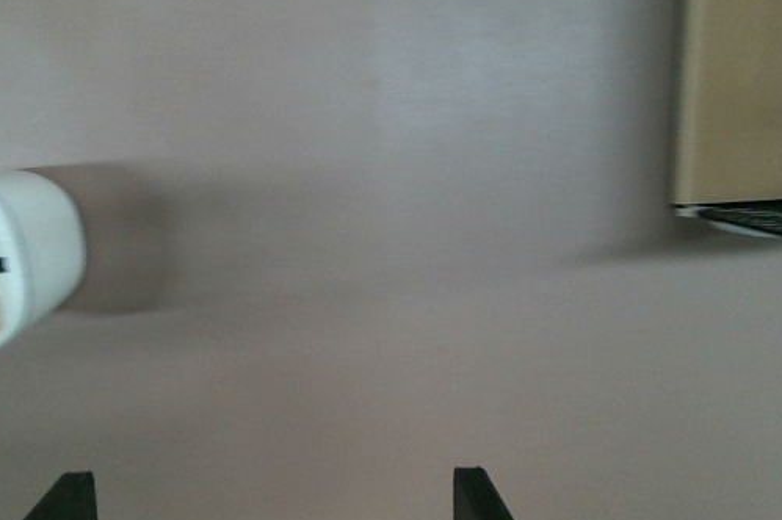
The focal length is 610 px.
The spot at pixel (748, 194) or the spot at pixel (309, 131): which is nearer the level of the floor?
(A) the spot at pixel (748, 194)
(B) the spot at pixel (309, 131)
B
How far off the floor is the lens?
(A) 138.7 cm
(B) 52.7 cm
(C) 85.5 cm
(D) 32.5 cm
B
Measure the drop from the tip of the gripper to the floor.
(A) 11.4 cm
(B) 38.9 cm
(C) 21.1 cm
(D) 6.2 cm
B
